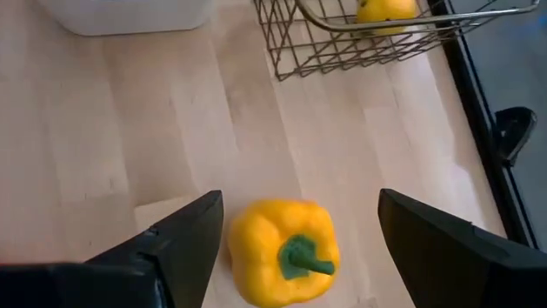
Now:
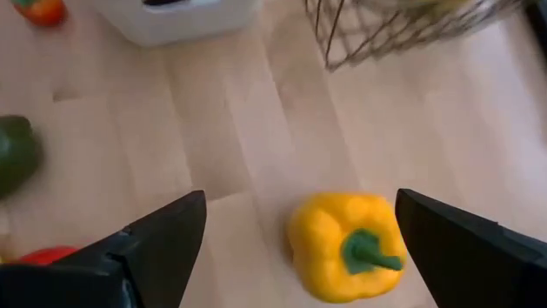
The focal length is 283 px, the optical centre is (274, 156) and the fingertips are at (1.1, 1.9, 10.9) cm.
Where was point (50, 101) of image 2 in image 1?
out of view
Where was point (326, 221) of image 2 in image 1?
[265, 227]
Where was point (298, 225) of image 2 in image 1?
[238, 232]
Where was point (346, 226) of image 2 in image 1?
[284, 232]
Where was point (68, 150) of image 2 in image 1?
out of view
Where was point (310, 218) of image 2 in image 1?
[249, 225]
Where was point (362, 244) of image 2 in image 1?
[299, 249]
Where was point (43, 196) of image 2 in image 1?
out of view
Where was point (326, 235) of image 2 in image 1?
[264, 241]
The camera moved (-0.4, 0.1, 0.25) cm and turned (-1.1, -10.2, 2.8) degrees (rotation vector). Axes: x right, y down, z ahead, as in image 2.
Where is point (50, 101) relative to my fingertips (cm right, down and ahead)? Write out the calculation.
Match in image 1: out of view, so can't triangulate
Depth ≈ 23.6 cm
Right of the camera ≈ -18.9 cm
Down from the camera ≈ -4.6 cm
From the fingertips = (right, down, depth) − fingertips = (-18.9, -4.6, 23.6) − (1.1, 1.9, 10.9) = (-20.0, -6.5, 12.7) cm
Between the fingers? no
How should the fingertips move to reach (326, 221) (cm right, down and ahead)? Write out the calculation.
Match in image 1: (265, 227)
Lens distortion: small
Without the rotation = (265, 227) rotated by (1.1, 10.2, -2.8) degrees = (319, 221)
Parallax in x = 319 − 326 = -7 px, too small to triangulate
Depth ≈ 17.4 cm
Right of the camera = (x − centre x) × depth ÷ focal length = (326 − 274) × 17.4 ÷ 283 = 3.2 cm
Down from the camera = (y − centre y) × depth ÷ focal length = (221 − 156) × 17.4 ÷ 283 = 4.0 cm
From the fingertips = (right, down, depth) − fingertips = (3.2, 4.0, 17.4) − (1.1, 1.9, 10.9) = (2.1, 2.1, 6.5) cm
Between the fingers? no
